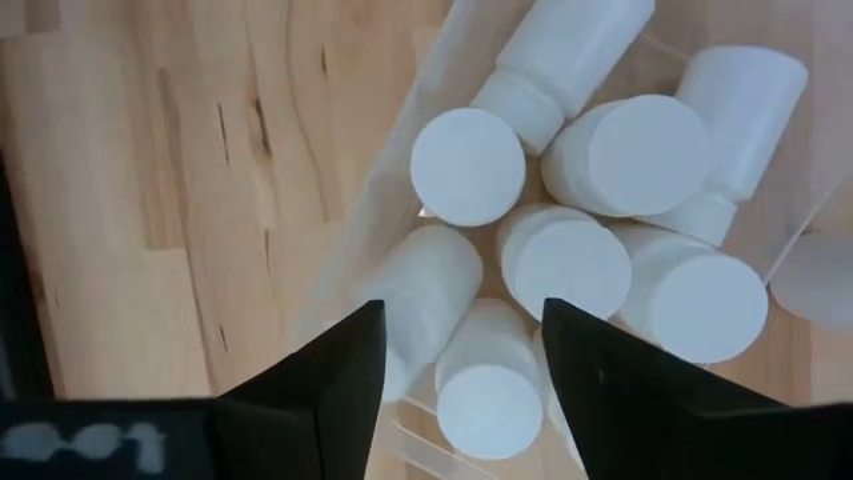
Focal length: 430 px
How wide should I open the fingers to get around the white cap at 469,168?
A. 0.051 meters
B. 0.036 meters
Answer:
B
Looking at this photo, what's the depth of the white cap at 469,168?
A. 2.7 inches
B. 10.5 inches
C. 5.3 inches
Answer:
C
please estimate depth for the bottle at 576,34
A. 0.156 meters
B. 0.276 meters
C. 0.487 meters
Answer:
A
